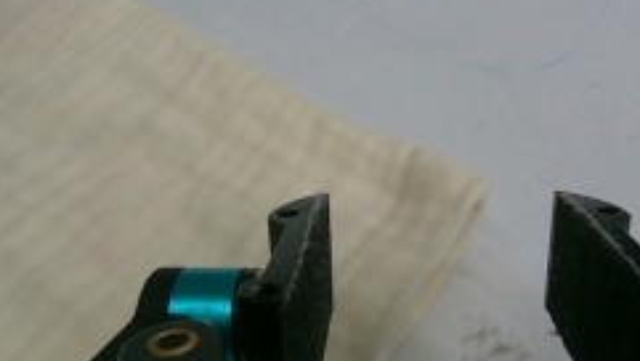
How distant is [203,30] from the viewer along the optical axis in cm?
20.4

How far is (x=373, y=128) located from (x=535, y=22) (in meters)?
0.09

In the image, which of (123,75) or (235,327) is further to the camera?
(123,75)

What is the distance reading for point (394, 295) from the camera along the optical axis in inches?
5.52

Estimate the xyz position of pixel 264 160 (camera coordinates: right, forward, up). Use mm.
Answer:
(-15, 168, 5)

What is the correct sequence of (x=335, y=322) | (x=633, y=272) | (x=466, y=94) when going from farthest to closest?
1. (x=466, y=94)
2. (x=335, y=322)
3. (x=633, y=272)

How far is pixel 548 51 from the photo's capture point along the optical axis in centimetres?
20.3

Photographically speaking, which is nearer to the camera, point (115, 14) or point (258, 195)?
point (258, 195)

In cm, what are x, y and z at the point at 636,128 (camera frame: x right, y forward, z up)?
(10.3, 18.0, 1.7)

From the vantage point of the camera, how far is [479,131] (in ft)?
0.58

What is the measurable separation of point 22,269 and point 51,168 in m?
0.03

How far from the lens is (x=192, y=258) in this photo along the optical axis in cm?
14.4

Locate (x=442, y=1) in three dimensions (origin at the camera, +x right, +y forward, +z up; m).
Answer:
(0.047, 0.220, 0.068)

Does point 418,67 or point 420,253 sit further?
point 418,67

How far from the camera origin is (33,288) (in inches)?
5.55

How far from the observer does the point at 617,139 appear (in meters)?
0.18

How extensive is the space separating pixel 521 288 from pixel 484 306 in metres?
0.01

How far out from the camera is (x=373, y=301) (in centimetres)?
13.9

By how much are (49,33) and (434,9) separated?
13.2 centimetres

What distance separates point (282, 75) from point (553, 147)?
3.49 inches

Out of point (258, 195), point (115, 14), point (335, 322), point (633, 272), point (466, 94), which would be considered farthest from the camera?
point (115, 14)

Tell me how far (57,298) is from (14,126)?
0.199 ft

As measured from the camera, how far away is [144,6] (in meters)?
0.21
